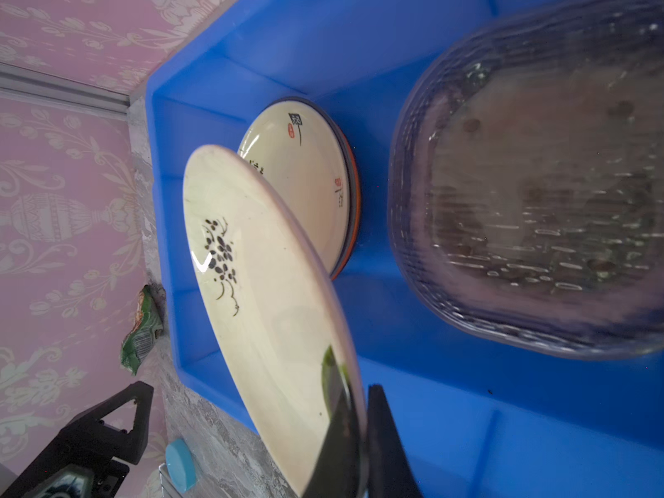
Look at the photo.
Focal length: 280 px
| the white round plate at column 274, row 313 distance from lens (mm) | 154 |
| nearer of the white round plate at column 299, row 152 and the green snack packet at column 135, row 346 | white round plate |
